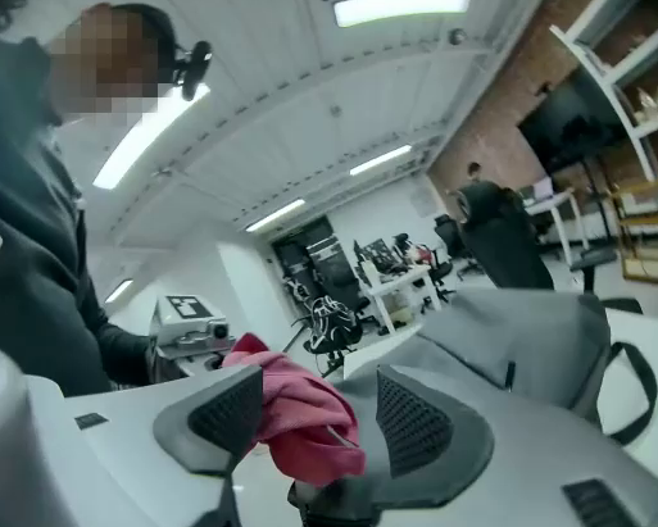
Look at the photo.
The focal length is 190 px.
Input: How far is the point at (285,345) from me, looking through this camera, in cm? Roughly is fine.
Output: Roughly 372 centimeters from the viewpoint.
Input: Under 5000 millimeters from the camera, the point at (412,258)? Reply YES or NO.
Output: YES
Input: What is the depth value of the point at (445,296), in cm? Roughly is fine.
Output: Somewhere near 265 centimeters.
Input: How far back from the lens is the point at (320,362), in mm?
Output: It's 2558 millimeters away.
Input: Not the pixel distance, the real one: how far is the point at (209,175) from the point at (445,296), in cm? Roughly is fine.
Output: Somewhere around 378 centimeters.
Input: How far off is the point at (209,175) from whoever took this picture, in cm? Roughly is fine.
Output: 222 centimeters.
